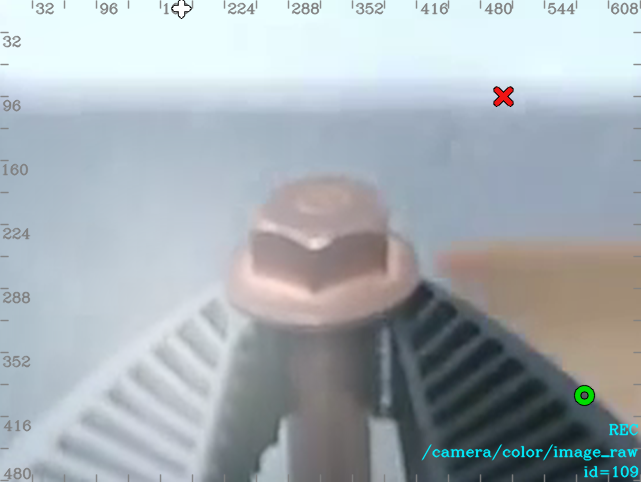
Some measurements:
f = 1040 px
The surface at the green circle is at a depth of 10 cm.
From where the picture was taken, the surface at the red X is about 47 cm away.
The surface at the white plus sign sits 44 cm from the camera.
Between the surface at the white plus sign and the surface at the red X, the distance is 15 cm.
